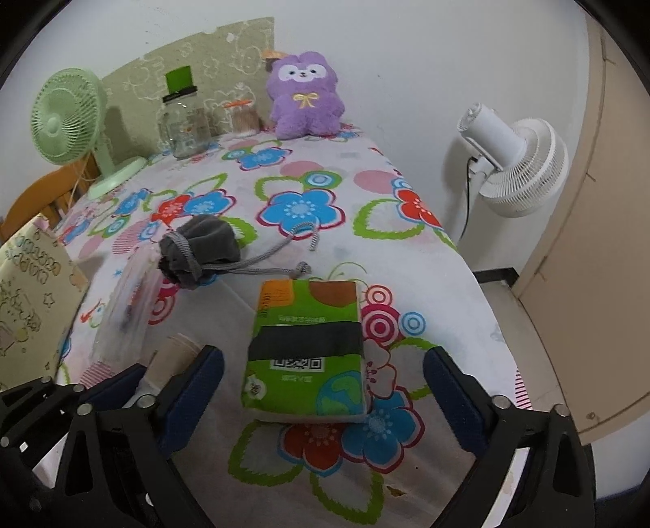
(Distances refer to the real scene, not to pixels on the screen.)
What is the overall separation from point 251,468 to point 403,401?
82mm

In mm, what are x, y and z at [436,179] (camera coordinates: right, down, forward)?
(332, -289, 636)

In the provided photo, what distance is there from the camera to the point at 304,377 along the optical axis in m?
0.10

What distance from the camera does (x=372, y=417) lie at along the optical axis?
4.16 inches

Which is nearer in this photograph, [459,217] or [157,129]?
[157,129]

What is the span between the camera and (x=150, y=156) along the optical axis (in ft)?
1.55

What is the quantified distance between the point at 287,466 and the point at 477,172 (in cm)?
61.6

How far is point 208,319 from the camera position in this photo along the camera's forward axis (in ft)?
0.49

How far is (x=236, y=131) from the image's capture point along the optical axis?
0.44 meters

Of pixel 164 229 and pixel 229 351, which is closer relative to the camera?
pixel 229 351

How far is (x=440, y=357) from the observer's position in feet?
0.32

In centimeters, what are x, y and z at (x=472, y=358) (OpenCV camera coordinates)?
(8.6, 4.6, 12.1)

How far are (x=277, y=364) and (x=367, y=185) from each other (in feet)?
0.71

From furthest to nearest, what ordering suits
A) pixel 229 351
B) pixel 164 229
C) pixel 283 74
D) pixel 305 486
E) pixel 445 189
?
pixel 445 189
pixel 283 74
pixel 164 229
pixel 229 351
pixel 305 486

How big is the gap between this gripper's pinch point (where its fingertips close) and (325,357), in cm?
2.4

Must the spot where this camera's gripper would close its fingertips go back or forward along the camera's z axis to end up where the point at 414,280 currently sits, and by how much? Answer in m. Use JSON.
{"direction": "forward", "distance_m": 0.033}

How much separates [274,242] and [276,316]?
0.09m

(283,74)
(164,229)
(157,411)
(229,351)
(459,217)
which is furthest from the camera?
(459,217)

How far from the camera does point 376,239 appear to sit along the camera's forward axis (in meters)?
0.19

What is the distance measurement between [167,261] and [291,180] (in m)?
0.17

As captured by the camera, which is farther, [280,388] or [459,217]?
[459,217]

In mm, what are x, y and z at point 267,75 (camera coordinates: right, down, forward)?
(-121, -445, 405)

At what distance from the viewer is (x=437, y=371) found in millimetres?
95

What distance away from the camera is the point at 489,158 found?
0.42 m

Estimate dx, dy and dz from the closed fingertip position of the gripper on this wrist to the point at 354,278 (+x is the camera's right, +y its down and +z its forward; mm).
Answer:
(20, -36, 37)

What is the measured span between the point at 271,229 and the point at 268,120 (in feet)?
1.40

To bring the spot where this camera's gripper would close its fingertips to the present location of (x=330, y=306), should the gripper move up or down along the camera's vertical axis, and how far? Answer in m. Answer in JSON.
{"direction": "up", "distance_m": 0.022}
